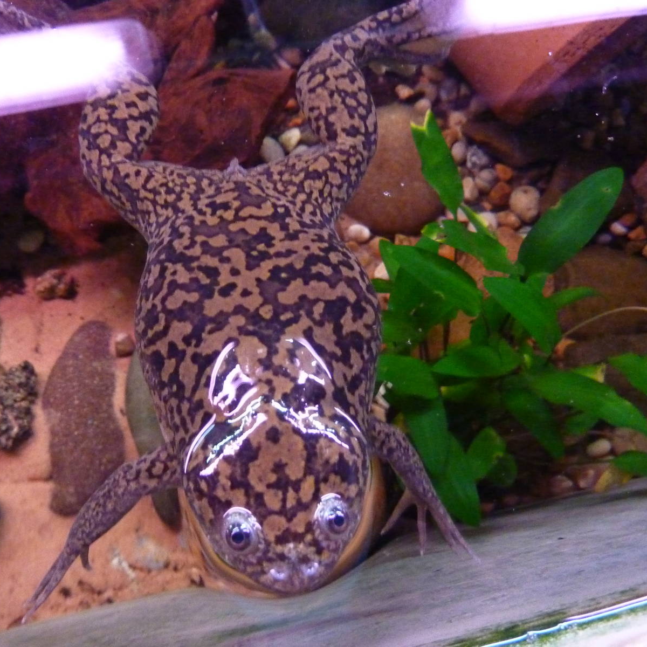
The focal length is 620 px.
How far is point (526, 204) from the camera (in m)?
0.379
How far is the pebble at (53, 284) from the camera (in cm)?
34.1
